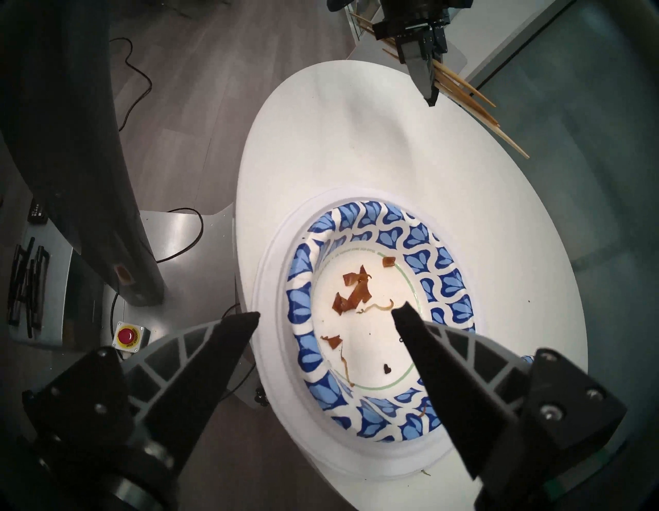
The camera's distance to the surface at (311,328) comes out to 0.144 metres.
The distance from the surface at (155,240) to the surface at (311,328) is 0.843 metres.
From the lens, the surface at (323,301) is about 0.204 metres away.
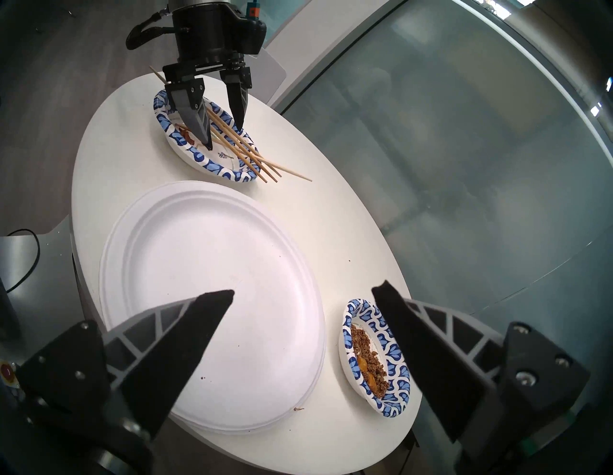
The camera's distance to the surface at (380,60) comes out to 1.015 metres.
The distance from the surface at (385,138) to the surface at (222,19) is 0.912 metres.
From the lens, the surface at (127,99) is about 0.285 metres away.
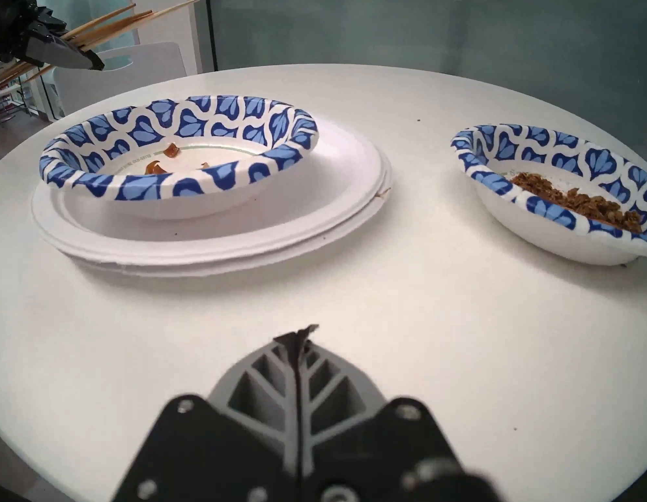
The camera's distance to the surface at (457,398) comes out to 0.123 metres.
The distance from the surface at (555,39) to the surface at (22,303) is 0.951 metres.
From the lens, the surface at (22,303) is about 0.146 metres away.
